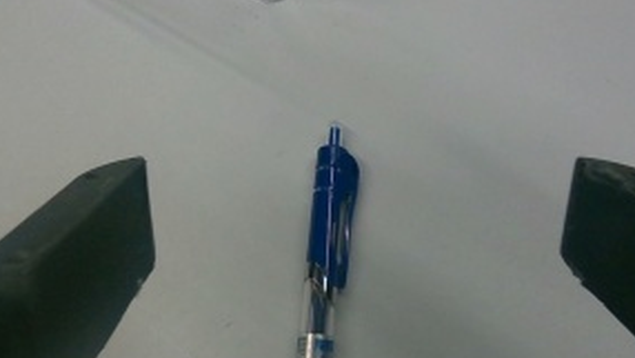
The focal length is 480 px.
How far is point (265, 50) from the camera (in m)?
0.209
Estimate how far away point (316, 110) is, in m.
0.194
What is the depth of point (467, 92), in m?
0.191
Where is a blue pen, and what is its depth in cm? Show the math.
Location: (338, 167)
Opposite edges: (306, 270), (346, 275)
Apparent span = √((346 - 306)² + (275 - 270)²) = 40 px
Actual span ≈ 1.4 cm
Depth = focal length × actual span / apparent span = 480 × 1.4 / 40 = 16.8 cm
